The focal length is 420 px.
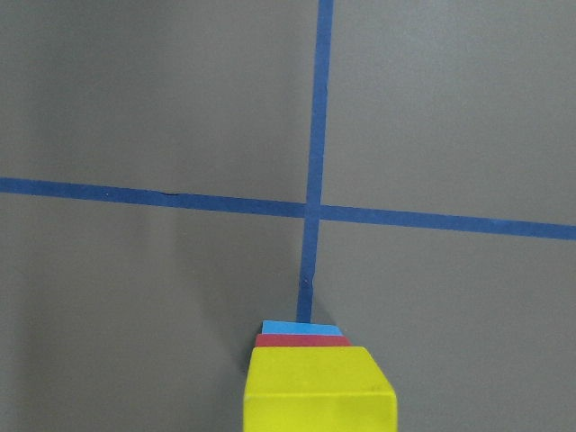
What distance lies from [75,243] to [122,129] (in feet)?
0.271

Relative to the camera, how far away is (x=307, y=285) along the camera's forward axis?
28.2cm

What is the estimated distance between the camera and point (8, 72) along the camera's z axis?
0.277 metres

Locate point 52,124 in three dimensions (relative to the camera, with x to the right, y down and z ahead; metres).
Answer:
(-0.157, -0.062, 0.278)

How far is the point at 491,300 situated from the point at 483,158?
97 mm

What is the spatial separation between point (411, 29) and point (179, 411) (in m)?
0.302

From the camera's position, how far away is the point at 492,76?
286mm

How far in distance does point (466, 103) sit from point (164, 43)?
0.209 metres

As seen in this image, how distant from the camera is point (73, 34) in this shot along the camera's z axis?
279 mm

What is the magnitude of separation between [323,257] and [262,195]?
0.193ft

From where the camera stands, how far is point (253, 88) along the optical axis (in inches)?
11.09

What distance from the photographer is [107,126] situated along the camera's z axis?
10.99 inches

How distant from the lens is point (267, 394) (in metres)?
0.152

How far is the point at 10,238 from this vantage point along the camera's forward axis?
27.7 cm

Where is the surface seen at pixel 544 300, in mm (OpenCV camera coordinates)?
(176, 56, 286)

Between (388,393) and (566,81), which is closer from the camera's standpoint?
(388,393)

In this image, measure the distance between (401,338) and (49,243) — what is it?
245 millimetres

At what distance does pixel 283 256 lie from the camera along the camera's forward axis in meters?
0.282

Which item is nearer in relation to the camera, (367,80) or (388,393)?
(388,393)

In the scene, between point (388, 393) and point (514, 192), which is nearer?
point (388, 393)

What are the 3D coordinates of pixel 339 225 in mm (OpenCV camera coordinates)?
(35, 5, 283)
